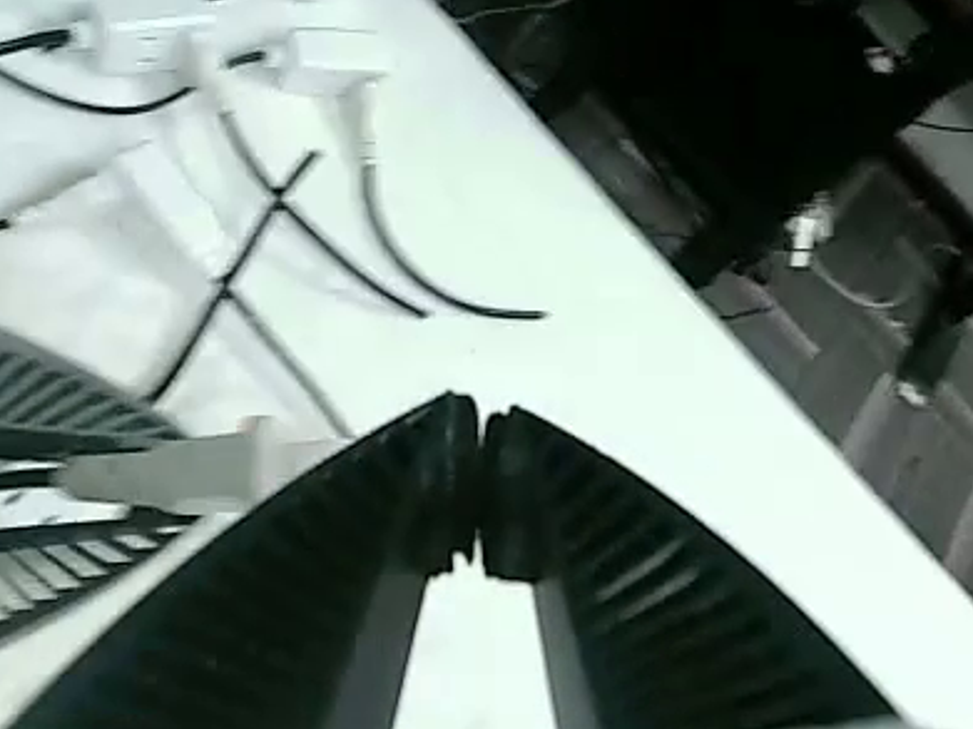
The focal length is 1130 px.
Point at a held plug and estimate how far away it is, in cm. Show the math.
Location: (207, 471)
Edge pixels: (190, 438), (208, 515)
Apparent span = √((208 − 190)² + (515 − 438)²) = 79 px
True span ≈ 1.4 cm
Distance from the camera = focal length × true span / apparent span = 1130 × 1.4 / 79 = 20.0 cm
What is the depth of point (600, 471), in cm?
12.1
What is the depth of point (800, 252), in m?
2.06
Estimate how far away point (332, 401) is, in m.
0.45
